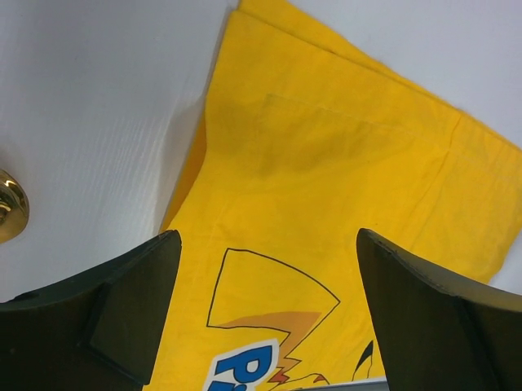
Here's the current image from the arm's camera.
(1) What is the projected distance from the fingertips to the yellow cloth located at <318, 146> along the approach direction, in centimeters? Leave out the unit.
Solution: 13.6
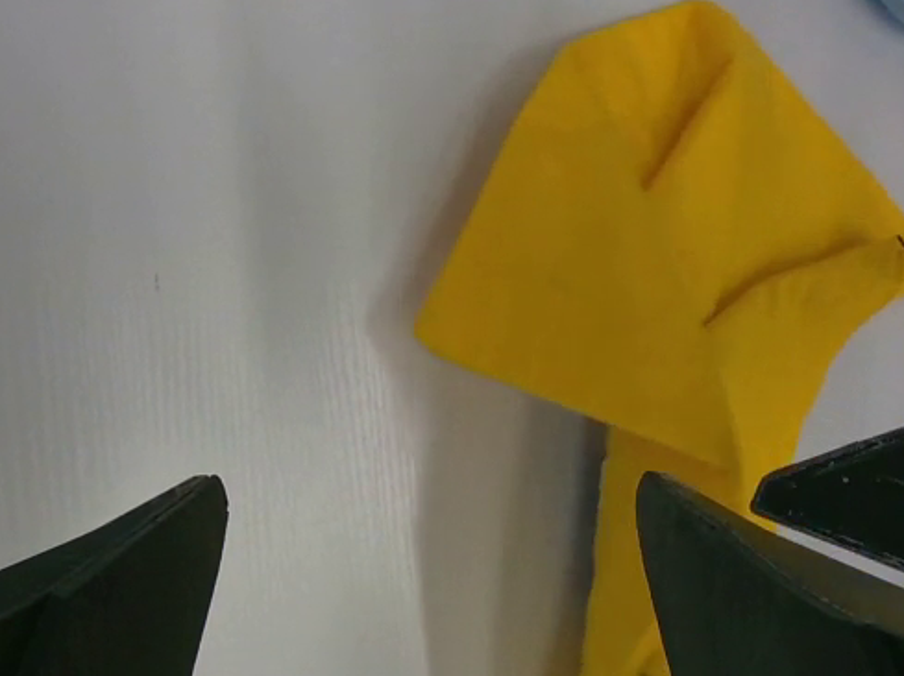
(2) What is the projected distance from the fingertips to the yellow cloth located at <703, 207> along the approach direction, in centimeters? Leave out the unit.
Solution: 25.0
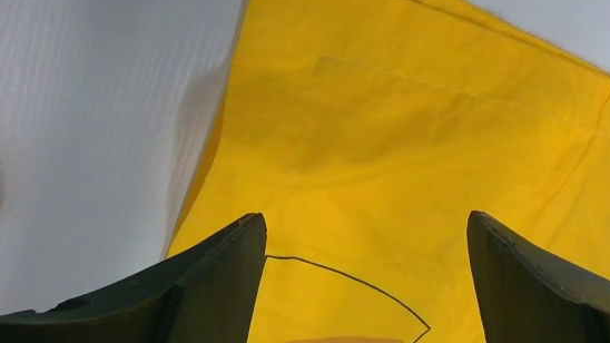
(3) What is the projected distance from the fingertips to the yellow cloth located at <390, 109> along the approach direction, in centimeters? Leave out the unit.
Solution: 12.5
